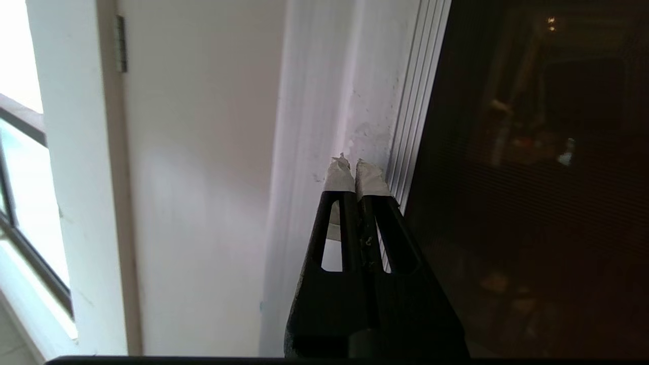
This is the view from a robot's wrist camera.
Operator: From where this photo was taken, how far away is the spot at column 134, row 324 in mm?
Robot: ~869 mm.
